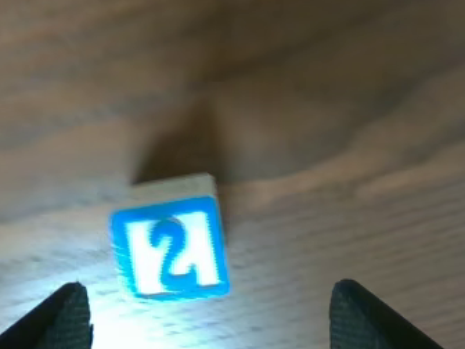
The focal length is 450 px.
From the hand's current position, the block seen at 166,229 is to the left.
